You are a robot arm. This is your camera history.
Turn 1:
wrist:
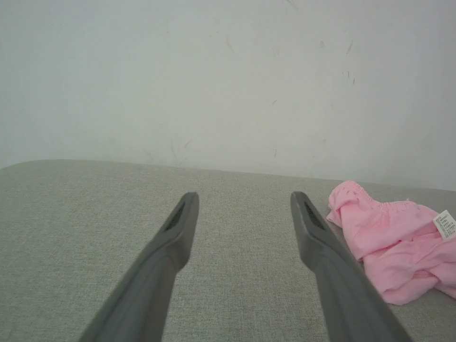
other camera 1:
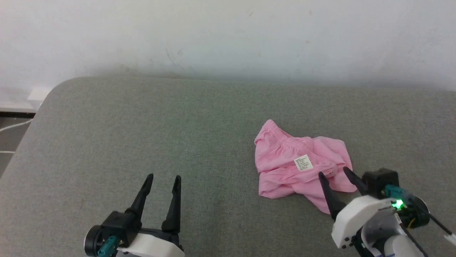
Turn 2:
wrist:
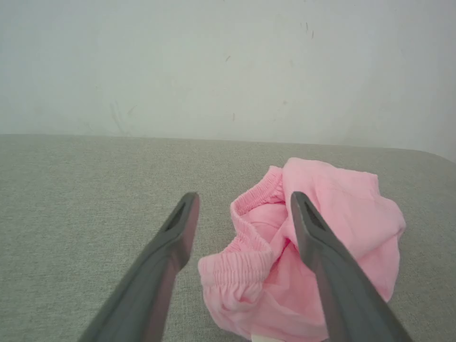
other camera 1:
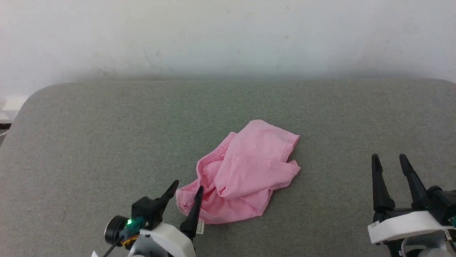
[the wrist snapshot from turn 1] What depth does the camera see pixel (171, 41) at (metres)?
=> approx. 0.501 m
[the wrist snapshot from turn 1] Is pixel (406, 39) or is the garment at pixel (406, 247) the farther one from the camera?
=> pixel (406, 39)
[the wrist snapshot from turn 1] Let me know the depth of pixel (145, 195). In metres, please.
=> approx. 0.363 m
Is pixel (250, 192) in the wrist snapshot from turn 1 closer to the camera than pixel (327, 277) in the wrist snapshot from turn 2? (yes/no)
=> no
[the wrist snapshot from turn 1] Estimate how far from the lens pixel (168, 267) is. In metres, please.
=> approx. 0.077 m
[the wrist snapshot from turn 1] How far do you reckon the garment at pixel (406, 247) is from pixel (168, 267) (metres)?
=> approx. 0.266 m
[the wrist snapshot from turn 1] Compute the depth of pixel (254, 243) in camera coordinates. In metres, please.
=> approx. 0.280 m
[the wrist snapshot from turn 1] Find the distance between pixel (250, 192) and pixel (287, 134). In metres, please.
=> approx. 0.272 m
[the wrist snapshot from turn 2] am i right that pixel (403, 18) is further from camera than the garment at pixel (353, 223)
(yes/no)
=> yes
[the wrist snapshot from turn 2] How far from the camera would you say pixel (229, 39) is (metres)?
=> approx. 0.485 m
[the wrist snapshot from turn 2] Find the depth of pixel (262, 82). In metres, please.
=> approx. 0.548 m
